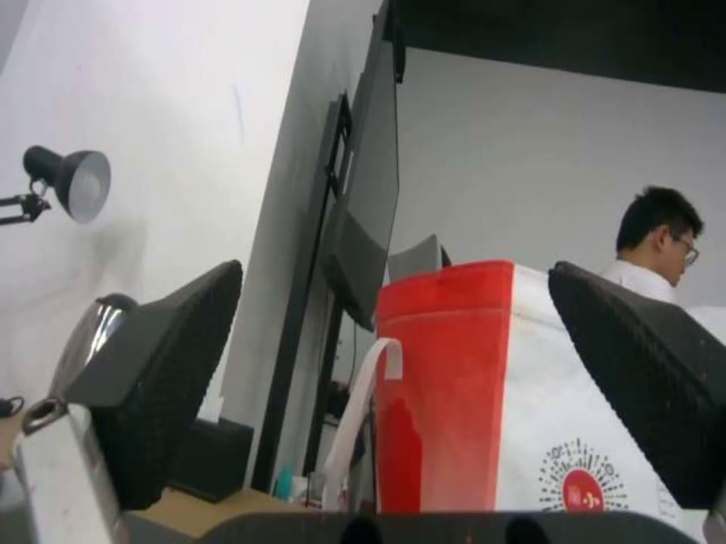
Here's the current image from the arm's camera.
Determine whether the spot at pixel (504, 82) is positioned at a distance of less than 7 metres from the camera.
Yes.
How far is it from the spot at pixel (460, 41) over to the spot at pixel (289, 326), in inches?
The actual distance between the spot at pixel (460, 41) and the spot at pixel (289, 326) is close to 108.8 inches.
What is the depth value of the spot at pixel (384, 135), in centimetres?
The camera sees the spot at pixel (384, 135) at a depth of 112.7 centimetres.
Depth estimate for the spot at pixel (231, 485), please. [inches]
The distance between the lens and the spot at pixel (231, 485) is 28.3 inches.
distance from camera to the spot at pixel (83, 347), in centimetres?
Seen from the camera, the spot at pixel (83, 347) lies at a depth of 72.8 centimetres.
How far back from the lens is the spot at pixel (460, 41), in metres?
The range from the camera to the spot at pixel (460, 41) is 3.022 metres.
